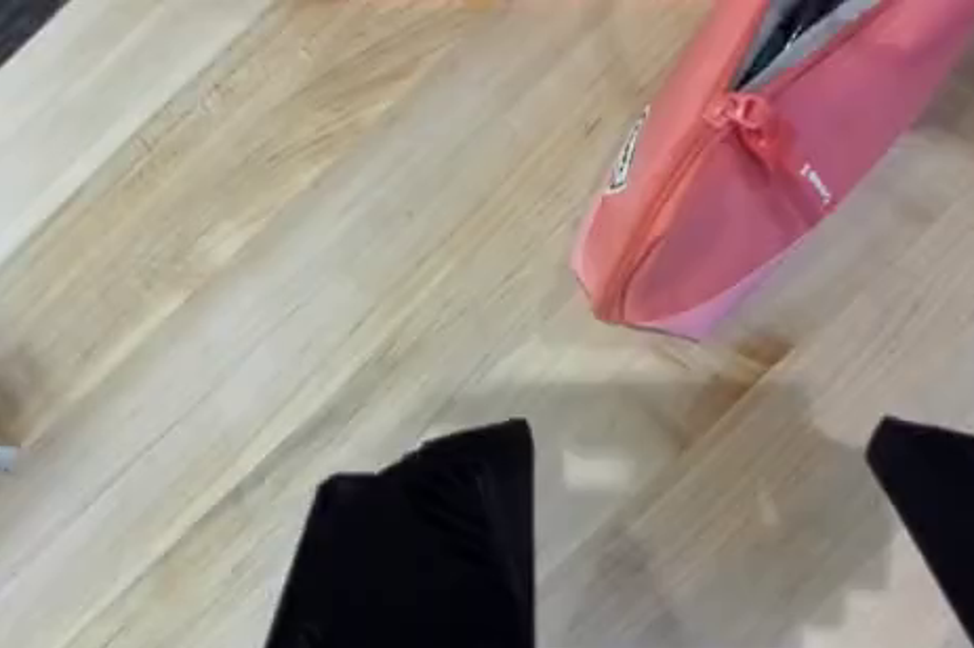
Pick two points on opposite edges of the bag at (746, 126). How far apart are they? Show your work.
Real size ~ 8.7 cm
Endpoints: (672, 75), (845, 195)
Apparent size = sqrt((845 - 672)**2 + (195 - 75)**2) = 211 px
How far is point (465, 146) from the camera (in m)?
0.389
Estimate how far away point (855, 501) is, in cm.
34.9
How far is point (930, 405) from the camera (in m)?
0.349
